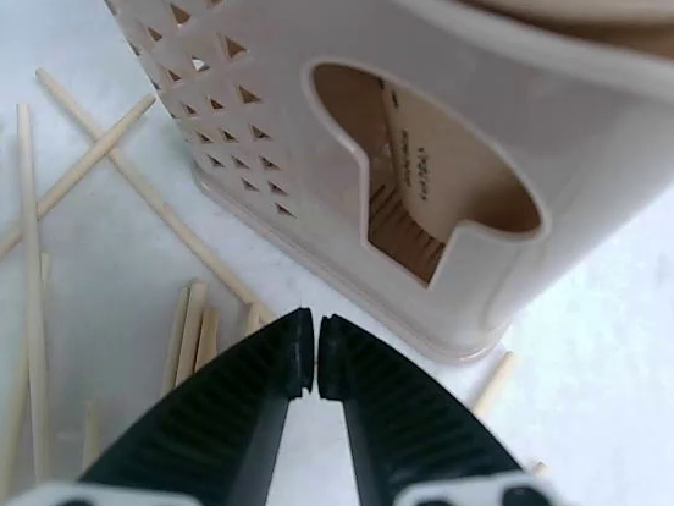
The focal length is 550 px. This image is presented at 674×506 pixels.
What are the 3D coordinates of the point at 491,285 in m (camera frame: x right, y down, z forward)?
(0.037, 0.008, 0.132)

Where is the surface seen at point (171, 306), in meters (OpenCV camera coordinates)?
(-0.065, 0.021, 0.218)

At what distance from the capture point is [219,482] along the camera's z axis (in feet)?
0.27

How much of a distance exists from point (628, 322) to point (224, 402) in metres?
0.17

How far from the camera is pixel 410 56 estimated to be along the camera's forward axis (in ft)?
0.25

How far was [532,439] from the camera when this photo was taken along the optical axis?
19.6 centimetres

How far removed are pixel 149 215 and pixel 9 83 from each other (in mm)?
104

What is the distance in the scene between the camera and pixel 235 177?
19.7cm

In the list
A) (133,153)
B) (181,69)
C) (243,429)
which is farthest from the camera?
(133,153)

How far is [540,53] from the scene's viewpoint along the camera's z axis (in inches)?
2.49

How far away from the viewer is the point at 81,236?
0.23 metres

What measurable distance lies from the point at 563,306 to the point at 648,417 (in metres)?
0.05

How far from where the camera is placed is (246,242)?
0.747ft

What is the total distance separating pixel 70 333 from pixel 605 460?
0.20m

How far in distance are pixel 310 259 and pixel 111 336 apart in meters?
0.08

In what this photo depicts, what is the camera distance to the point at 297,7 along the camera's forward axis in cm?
8.7

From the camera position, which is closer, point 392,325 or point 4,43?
point 392,325

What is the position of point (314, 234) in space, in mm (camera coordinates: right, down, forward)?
(-8, -6, 188)

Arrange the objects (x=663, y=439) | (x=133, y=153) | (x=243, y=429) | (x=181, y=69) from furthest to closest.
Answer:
(x=133, y=153) → (x=663, y=439) → (x=181, y=69) → (x=243, y=429)

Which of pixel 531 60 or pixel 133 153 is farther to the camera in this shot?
pixel 133 153

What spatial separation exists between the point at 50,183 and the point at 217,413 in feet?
0.61

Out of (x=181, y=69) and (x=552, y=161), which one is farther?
(x=181, y=69)

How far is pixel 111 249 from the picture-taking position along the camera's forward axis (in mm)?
229
